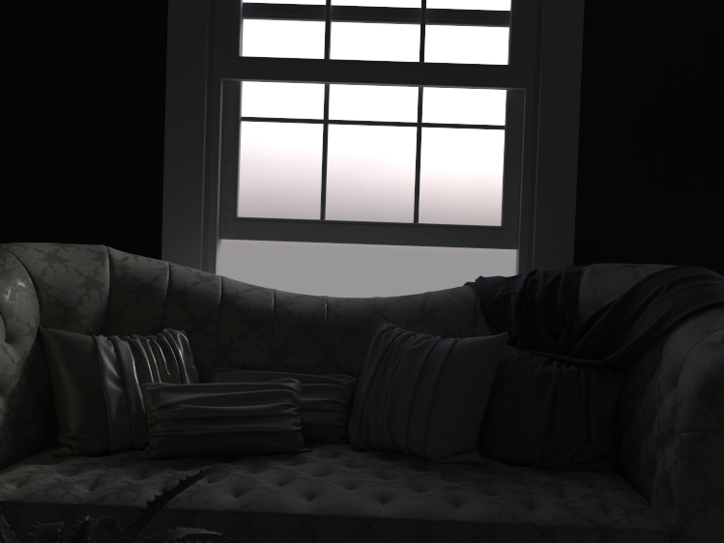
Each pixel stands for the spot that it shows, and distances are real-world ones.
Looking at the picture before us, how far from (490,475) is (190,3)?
97.4 inches

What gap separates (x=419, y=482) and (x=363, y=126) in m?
1.88

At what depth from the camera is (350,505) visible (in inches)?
93.6

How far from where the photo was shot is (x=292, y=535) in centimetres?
233

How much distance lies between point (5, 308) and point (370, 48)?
1929mm

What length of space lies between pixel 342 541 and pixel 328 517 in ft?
0.25

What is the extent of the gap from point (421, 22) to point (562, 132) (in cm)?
80

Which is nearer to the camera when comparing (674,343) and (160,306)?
(674,343)

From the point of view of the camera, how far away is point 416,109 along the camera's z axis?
391cm

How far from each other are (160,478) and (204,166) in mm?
1719

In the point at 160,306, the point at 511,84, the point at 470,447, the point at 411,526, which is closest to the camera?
the point at 411,526

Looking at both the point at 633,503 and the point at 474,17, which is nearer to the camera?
the point at 633,503

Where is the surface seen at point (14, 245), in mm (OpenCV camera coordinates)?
(-1242, -91, 3126)

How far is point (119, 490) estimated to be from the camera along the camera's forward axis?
2.45 meters

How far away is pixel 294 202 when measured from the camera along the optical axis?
13.0 feet

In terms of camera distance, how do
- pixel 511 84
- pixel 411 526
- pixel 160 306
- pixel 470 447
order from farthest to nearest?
pixel 511 84
pixel 160 306
pixel 470 447
pixel 411 526

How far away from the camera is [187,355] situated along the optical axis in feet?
10.4

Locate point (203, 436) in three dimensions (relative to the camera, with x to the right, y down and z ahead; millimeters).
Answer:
(-511, 533, 2789)

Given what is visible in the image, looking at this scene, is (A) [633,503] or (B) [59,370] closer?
(A) [633,503]

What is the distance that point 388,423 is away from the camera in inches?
115

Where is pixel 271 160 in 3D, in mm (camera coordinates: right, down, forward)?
(-415, -507, 3958)

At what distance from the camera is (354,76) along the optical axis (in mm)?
3848

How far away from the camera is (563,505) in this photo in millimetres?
2385
